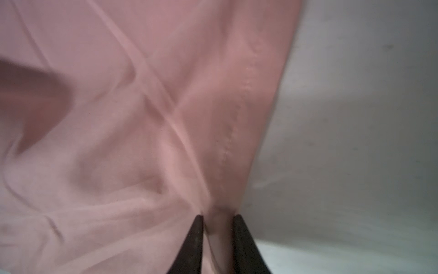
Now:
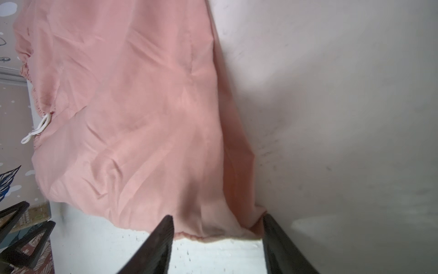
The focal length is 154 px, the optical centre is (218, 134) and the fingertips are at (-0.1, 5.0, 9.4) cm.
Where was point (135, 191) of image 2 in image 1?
[84, 269]
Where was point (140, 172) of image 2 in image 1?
[101, 252]
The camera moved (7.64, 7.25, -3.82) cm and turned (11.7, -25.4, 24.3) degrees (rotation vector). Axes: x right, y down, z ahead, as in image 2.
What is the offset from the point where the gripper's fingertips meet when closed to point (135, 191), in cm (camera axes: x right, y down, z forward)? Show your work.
Match in image 1: (84, 269)
Lens distortion: small
Without the rotation = (84, 269) rotated by (-11.7, 25.4, -24.3) degrees = (226, 336)
Disparity in y = 336 - 191 = 145 px
Pixels from centre = 336 - 134 = 202 px
Depth = (focal length * move down - pixels from centre * move ahead) / disparity = (154 * 7.25 - 202 * (-3.82)) / 145 = (1116.5 - (-771.64)) / 145 = 1888.14 / 145 = 13.0 cm
Right of the camera: about -7.0 cm
Down from the camera: about 4.5 cm
From the fingertips = (right, down, depth) - fingertips = (-7.0, 4.5, 13.0) - (-0.1, 5.0, 9.4) = (-6.9, -0.5, 3.6) cm
Is that point where the fingertips would close? no
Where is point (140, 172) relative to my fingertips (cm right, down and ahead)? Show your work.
Match in image 1: (101, 252)
Lens distortion: small
Without the rotation = (101, 252) rotated by (-11.7, 25.4, -24.3) degrees = (235, 315)
Disparity in y = 315 - 172 = 143 px
Pixels from centre = 315 - 134 = 181 px
Depth = (focal length * move down - pixels from centre * move ahead) / disparity = (154 * 7.25 - 181 * (-3.82)) / 143 = (1116.5 - (-691.42)) / 143 = 1807.92 / 143 = 12.6 cm
Right of the camera = (x - centre x) * depth / focal length = (140 - 218) * 12.6 / 154 = -6.4 cm
Down from the camera = (y - centre y) * depth / focal length = (172 - 134) * 12.6 / 154 = 3.1 cm
From the fingertips = (right, down, depth) - fingertips = (-6.4, 3.1, 12.6) - (-0.1, 5.0, 9.4) = (-6.3, -1.9, 3.2) cm
Is that point where the fingertips would close? no
